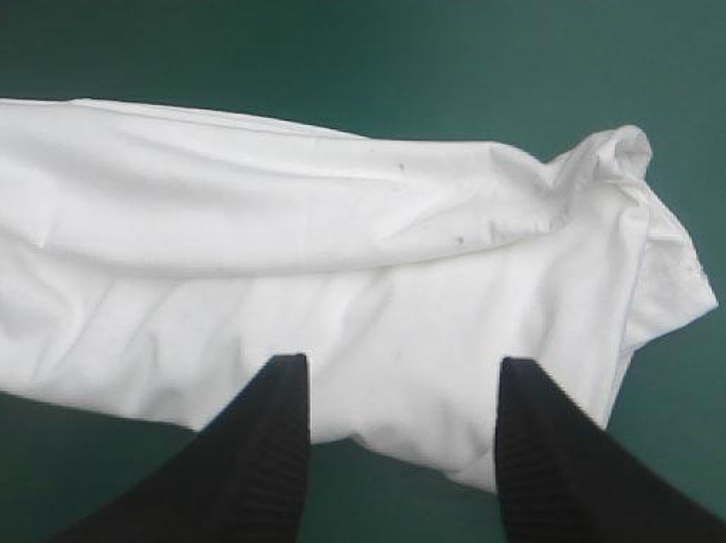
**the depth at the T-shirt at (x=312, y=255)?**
0.312 m

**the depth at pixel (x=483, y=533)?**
0.316 m

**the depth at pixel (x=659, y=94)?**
0.301 m

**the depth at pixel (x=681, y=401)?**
0.297 m

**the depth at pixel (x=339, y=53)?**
0.338 m

